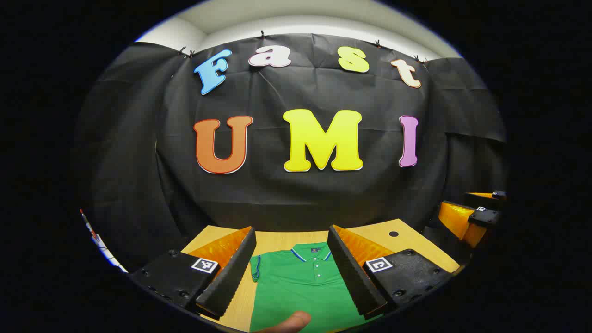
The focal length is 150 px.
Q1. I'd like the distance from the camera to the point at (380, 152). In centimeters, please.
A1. About 60.6 centimeters from the camera.

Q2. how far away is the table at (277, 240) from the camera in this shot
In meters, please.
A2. Looks like 0.579 meters.

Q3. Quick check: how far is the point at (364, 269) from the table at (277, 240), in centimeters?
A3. I'd say 60.1 centimeters.

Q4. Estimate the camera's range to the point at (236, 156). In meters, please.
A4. Approximately 0.614 meters.

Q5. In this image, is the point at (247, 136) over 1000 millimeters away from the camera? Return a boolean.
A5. false

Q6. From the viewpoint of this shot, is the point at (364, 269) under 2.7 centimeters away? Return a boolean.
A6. false

